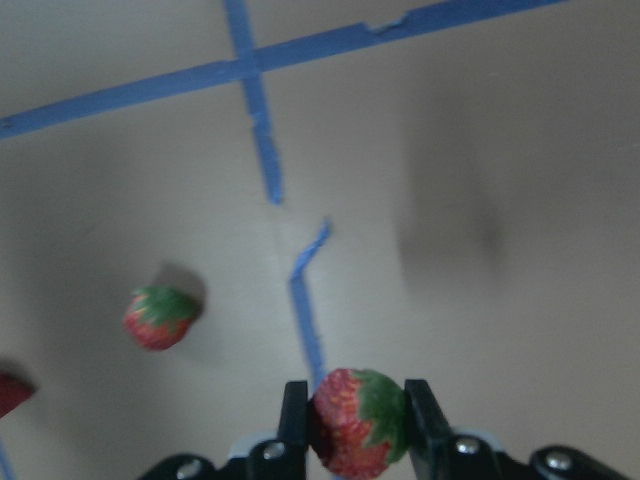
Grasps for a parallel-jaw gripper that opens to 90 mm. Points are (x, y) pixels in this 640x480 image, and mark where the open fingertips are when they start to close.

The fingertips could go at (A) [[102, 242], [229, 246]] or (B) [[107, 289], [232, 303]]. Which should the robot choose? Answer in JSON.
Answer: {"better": "B", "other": "misses"}

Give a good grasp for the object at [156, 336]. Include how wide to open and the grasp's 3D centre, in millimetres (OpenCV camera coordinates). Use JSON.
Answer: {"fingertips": [[120, 301], [220, 315]], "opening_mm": 55, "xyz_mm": [-77, 34, 234]}

